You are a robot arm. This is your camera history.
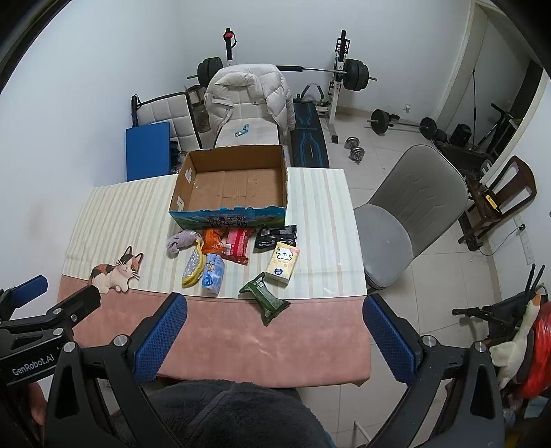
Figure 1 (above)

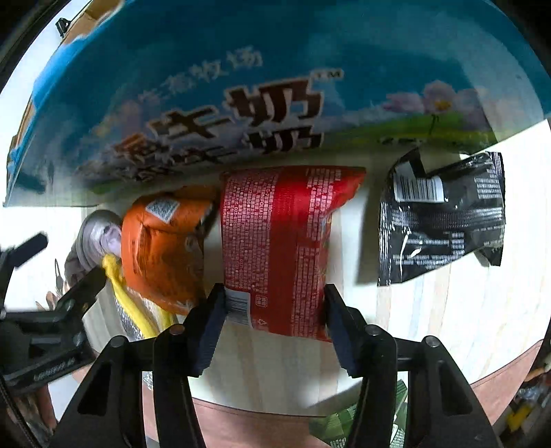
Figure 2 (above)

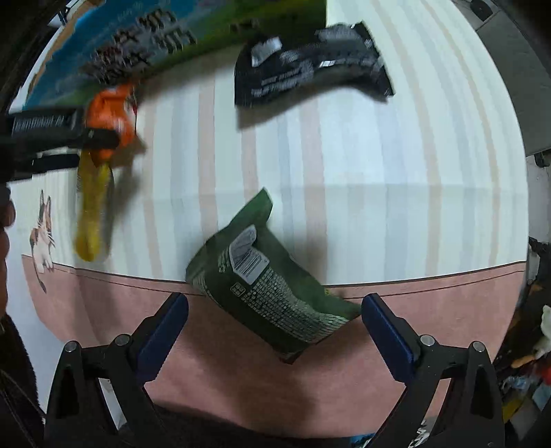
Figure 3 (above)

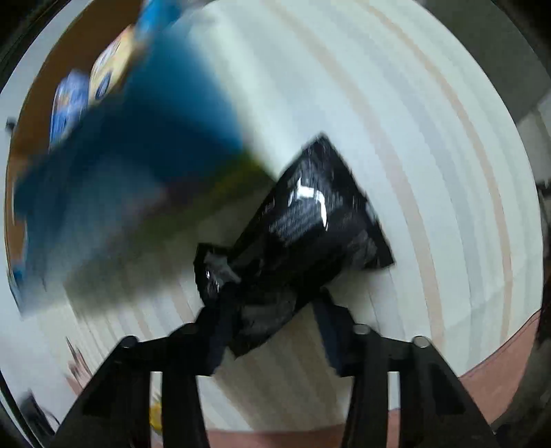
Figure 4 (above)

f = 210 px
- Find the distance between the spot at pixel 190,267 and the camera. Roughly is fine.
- 13 centimeters
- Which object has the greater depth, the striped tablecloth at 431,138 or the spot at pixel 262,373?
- The spot at pixel 262,373
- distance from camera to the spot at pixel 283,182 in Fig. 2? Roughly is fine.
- 9 centimeters
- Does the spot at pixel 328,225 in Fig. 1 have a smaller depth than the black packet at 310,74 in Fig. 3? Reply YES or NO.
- NO
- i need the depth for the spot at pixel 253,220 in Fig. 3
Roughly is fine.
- 13 centimeters
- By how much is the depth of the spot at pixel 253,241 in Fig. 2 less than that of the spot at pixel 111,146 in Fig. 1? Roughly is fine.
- 78 centimeters
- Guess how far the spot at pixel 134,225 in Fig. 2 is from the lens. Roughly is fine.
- 11 centimeters
